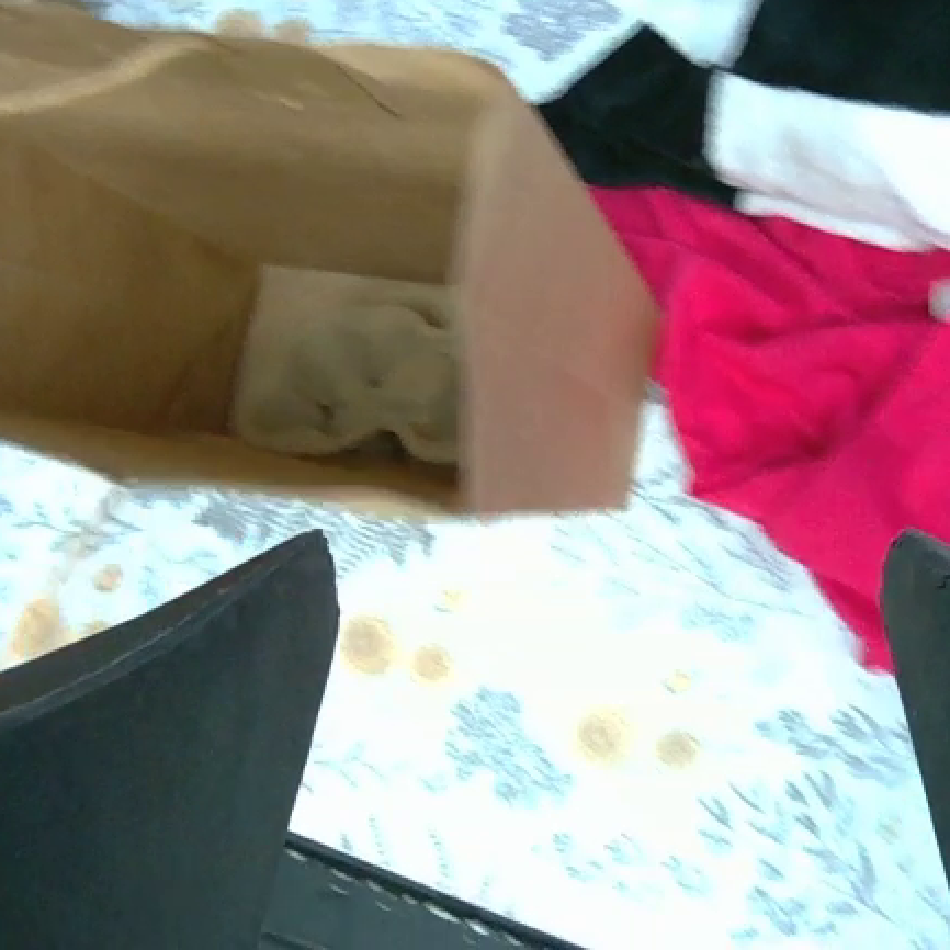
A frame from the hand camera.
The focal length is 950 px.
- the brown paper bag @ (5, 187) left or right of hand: left
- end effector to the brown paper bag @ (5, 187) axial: 24 centimeters
